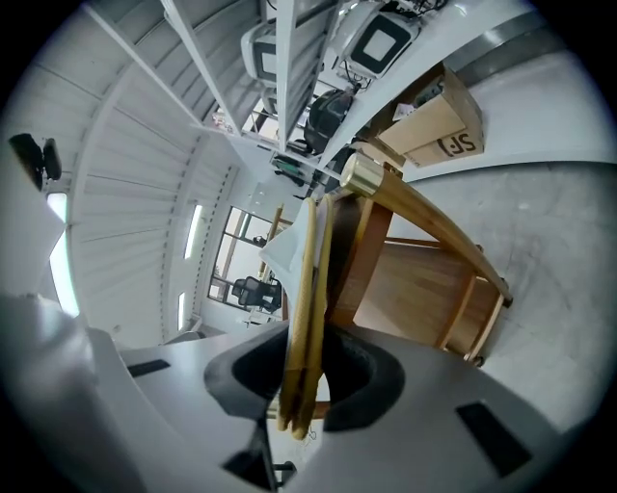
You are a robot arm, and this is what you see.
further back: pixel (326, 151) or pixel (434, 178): Pixel (326, 151)
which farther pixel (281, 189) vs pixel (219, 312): Pixel (219, 312)
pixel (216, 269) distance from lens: 14.6 ft
